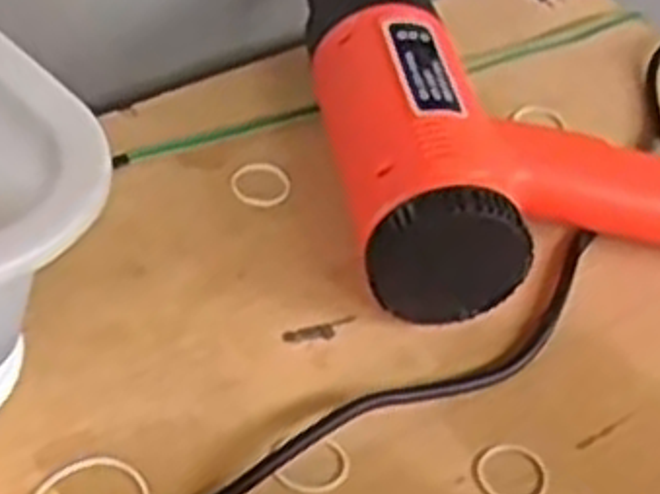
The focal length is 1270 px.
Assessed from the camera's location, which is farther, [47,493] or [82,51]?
[82,51]

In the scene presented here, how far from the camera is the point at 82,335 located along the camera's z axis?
53.4 cm

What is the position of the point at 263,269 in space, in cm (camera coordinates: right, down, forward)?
(-3.0, 1.0, 57.4)

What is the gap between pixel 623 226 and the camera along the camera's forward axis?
0.60m

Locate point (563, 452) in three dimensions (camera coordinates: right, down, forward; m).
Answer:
(0.095, 0.083, 0.516)

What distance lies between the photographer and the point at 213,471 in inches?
19.34

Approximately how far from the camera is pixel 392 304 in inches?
21.35

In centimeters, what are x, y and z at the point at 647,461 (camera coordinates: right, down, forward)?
(12.8, 8.7, 51.7)

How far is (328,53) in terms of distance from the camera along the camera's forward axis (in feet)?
2.00

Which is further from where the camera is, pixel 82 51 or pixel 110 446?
pixel 82 51

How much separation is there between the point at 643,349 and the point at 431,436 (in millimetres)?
117

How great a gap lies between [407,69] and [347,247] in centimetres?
8.6

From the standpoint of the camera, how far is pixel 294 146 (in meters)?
0.63

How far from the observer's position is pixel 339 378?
0.53 metres

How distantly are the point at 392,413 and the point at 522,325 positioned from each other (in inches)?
3.36

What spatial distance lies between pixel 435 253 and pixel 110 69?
0.921 ft

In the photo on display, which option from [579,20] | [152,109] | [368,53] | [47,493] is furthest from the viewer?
[579,20]

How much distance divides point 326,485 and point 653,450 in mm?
138

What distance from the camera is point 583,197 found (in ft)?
1.95

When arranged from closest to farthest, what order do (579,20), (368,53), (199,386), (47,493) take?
(47,493)
(199,386)
(368,53)
(579,20)

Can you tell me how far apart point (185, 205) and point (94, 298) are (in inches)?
2.87

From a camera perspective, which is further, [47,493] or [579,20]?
[579,20]

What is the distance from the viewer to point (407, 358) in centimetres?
54.7
